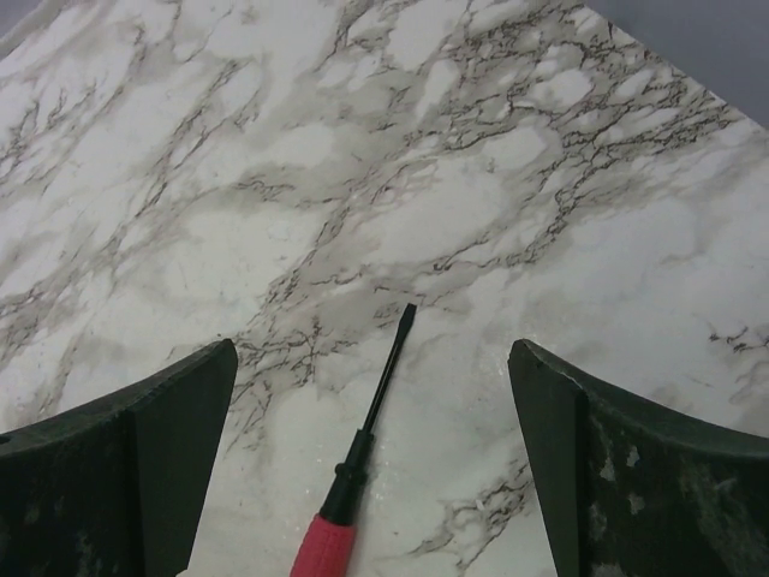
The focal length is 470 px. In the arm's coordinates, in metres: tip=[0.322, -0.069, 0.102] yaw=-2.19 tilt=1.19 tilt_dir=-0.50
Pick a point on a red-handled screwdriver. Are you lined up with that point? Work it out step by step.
Red-handled screwdriver: at (361, 482)
Where the gripper would land if it went straight down: (429, 384)
Error right in the image ≈ -0.033 m
Error up in the image ≈ -0.045 m
Image right, in the arm's axes = (cos(yaw), sin(yaw)) = (cos(-2.19), sin(-2.19)) = (-0.580, -0.814)
Image up, in the arm's axes = (-sin(yaw), cos(yaw)) = (0.814, -0.580)
Move = error right · image right + error up · image up = -0.033 · (-0.580, -0.814) + (-0.045) · (0.814, -0.580) = (-0.017, 0.053) m
New position = tip + move = (0.322, -0.069) + (-0.017, 0.053) = (0.305, -0.016) m
Distance to move = √((-0.017)² + 0.053²) = 0.056 m
Lined up (within 0.02 m)? 0.056 ≥ 0.02, so no
